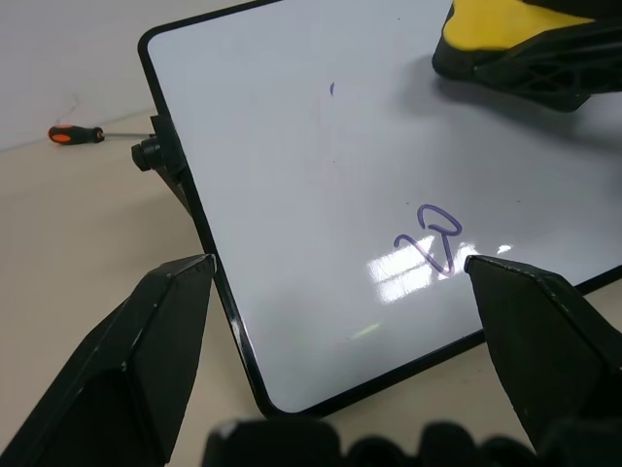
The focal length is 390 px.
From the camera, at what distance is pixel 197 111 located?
7.21 inches

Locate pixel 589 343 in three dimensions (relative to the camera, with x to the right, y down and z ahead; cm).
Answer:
(4.6, 1.8, 6.2)

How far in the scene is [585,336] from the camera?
0.063 m

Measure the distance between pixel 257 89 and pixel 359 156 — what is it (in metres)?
0.061

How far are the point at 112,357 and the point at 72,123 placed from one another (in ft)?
1.631

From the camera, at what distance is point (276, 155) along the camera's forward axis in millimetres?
176

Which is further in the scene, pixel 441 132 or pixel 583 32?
pixel 441 132

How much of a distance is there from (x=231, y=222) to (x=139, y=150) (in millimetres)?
54

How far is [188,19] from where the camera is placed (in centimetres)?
20.3

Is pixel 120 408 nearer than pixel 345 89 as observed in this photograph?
Yes

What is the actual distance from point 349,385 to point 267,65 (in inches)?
6.09

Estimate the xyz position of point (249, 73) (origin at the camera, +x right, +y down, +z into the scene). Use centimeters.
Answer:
(-3.1, -8.0, 19.2)

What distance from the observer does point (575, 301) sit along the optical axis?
0.231ft

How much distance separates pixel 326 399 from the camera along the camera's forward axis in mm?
140

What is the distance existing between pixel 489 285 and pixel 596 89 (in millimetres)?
105

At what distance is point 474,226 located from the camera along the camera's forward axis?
165 millimetres

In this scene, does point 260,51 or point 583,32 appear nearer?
point 583,32

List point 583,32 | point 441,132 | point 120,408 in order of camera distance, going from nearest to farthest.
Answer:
point 120,408 < point 583,32 < point 441,132

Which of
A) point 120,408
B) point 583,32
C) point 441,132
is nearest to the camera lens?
point 120,408

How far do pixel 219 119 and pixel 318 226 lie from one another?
7.1cm

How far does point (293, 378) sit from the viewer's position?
0.468ft

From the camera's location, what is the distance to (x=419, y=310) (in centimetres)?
15.1

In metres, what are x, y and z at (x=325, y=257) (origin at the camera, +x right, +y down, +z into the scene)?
(0.006, 0.010, 0.159)
